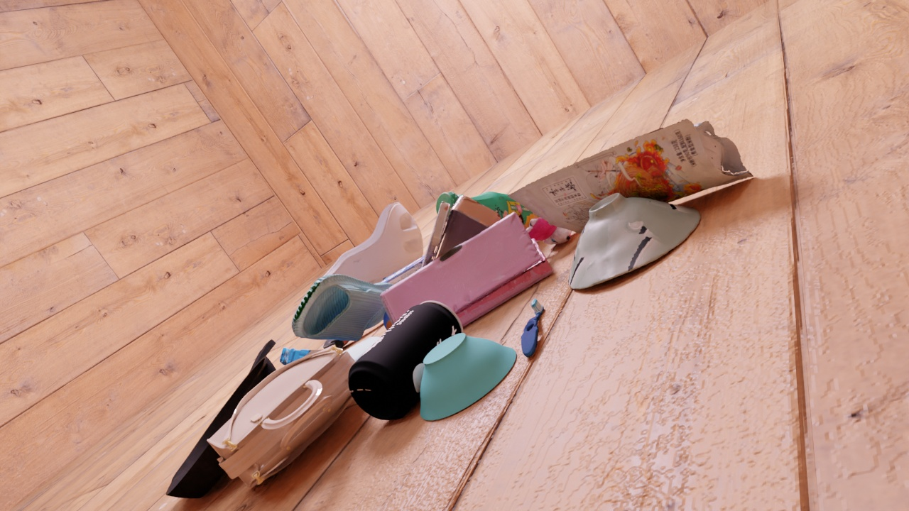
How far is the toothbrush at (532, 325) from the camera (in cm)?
70.8
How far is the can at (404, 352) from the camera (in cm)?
76.2
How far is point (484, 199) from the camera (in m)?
1.036
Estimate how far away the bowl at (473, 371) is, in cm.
69.1
